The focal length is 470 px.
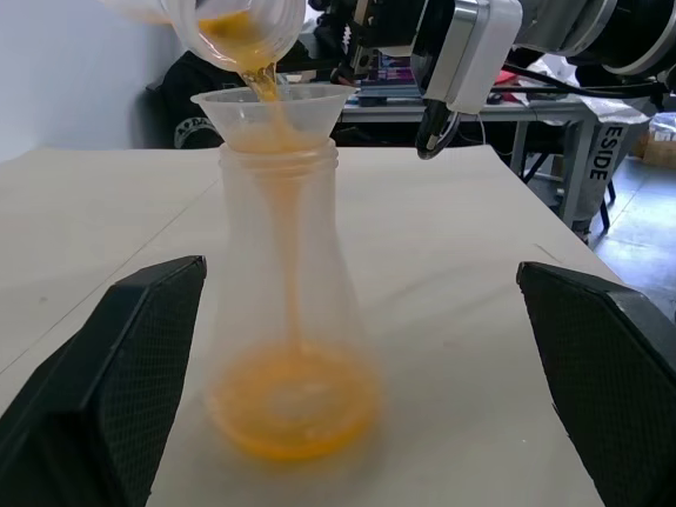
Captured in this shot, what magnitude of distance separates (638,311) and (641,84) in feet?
1.018

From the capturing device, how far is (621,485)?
0.068 metres

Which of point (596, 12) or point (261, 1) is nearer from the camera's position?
point (261, 1)

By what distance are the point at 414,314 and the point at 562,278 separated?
24.0 cm

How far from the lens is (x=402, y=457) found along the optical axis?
0.215 meters

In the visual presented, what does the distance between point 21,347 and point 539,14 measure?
1.218 ft

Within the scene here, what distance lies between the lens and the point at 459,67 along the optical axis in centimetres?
18.4

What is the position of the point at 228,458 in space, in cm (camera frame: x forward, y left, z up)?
(21.0, 5.0, -9.3)

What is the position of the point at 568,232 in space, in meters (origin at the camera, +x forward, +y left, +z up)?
(0.460, -0.227, 0.021)

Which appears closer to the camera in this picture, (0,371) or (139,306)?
(139,306)

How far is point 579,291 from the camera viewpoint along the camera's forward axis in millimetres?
80

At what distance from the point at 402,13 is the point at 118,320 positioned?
0.620 feet

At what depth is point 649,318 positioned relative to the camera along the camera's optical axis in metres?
0.069

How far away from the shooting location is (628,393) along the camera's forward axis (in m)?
0.067

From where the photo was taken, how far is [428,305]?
13.22 inches

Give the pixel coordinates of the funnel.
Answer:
[273, 112]

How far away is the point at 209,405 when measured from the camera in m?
0.234

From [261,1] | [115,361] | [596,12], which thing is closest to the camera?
[115,361]
